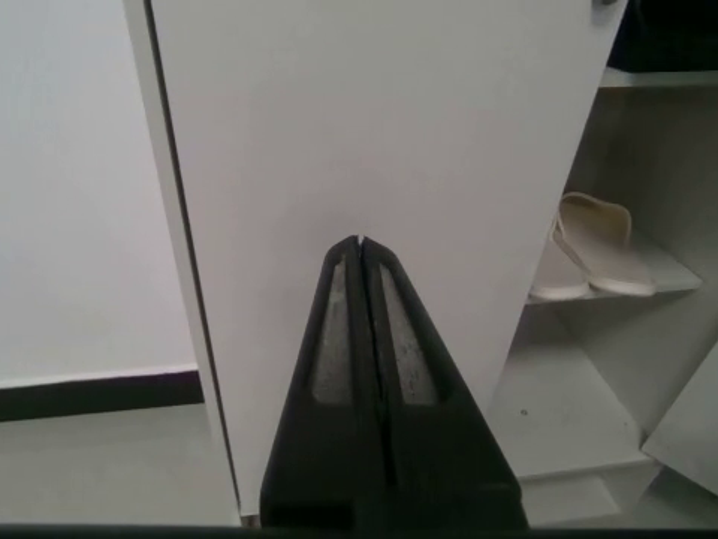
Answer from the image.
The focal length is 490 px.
Question: Please give distance of the surface at 189,66 from the surface at 648,497. Answer in metres. Roughly is fine.
Answer: 0.78 meters.

Question: Ranking the surface at 648,497 and the surface at 433,144 by distance from the camera, which comes out farther?
Answer: The surface at 648,497.

Question: Depth to the surface at 183,166, please. Answer in metres. Roughly is fine.
Answer: 0.24 meters.

Question: What depth would a depth sensor at the camera report for the surface at 59,113 in metres? Roughly is fine.
Answer: 0.47 meters.

Question: In this picture, how far from the camera is the surface at 253,145 in metres? Roughly is fine.
Answer: 0.25 meters.

